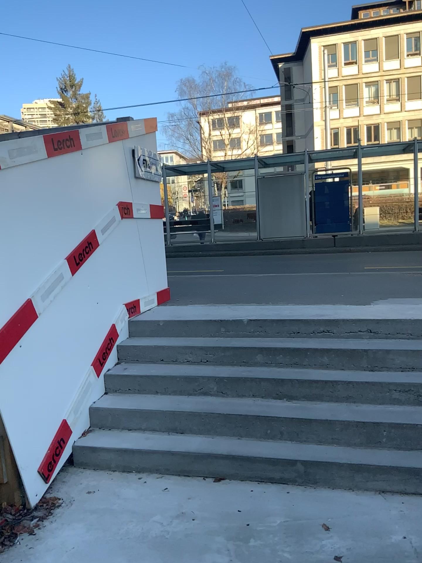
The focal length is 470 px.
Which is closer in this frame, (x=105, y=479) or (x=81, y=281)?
(x=105, y=479)

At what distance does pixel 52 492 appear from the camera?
297 centimetres

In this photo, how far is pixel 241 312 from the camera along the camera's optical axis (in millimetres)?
4285

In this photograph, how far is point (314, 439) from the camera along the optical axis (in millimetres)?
3139

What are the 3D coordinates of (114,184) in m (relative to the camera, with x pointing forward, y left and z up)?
(4.37, 0.89, 0.85)

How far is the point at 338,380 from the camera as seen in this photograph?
3406mm

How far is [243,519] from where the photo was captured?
103 inches

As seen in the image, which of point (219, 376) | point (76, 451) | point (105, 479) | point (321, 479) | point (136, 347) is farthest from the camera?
point (136, 347)

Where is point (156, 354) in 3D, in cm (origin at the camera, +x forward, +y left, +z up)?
(397, 46, -67)

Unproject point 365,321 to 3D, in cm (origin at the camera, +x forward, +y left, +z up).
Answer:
(389, -129, -38)

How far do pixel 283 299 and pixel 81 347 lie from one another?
2.03m

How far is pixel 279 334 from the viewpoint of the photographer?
3980 millimetres

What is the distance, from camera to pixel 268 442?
3.16 metres

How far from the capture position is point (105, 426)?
346cm

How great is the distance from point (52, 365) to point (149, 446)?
34.2 inches

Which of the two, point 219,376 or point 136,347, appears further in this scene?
point 136,347

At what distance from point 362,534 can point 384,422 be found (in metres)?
0.84

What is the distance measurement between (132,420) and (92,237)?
1.49 metres

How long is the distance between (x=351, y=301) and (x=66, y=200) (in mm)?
2631

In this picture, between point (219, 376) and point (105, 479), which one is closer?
point (105, 479)

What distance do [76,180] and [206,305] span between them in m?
1.74

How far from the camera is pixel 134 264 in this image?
189 inches

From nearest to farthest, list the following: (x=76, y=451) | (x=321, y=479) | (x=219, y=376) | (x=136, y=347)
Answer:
(x=321, y=479) → (x=76, y=451) → (x=219, y=376) → (x=136, y=347)
